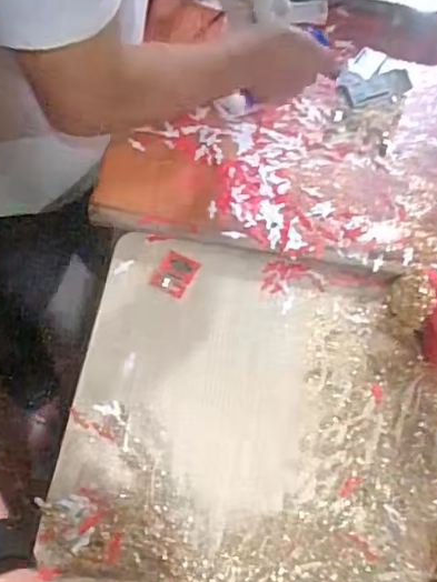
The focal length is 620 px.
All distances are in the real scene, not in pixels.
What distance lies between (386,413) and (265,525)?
0.634 ft

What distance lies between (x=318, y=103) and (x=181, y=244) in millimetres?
318

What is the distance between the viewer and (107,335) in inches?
27.64

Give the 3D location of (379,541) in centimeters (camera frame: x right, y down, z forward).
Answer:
(16.1, 25.3, 63.1)

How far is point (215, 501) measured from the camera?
624mm

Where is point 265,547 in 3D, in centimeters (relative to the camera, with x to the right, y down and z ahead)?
(4.6, 25.5, 61.0)

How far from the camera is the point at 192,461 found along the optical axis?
643 mm

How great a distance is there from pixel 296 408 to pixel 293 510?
0.11 meters

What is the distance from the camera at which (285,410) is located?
27.23 inches

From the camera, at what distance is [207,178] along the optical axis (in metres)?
0.83

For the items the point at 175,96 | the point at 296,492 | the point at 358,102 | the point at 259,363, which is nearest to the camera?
the point at 175,96

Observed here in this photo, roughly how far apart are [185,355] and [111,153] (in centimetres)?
28.8

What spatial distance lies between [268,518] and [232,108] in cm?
54.8

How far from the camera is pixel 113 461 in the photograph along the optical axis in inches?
24.82

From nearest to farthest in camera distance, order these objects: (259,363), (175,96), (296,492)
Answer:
(175,96), (296,492), (259,363)

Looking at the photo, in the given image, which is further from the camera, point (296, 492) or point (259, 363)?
point (259, 363)

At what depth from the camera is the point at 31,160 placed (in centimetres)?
73.7

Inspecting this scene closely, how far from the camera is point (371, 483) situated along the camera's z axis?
66.2 centimetres

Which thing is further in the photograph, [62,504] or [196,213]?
[196,213]

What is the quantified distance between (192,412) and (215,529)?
0.12 meters

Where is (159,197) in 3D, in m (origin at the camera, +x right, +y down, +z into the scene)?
(-0.077, -0.118, 0.800)

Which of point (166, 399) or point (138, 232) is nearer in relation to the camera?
point (166, 399)

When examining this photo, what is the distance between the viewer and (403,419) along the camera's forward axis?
27.99 inches
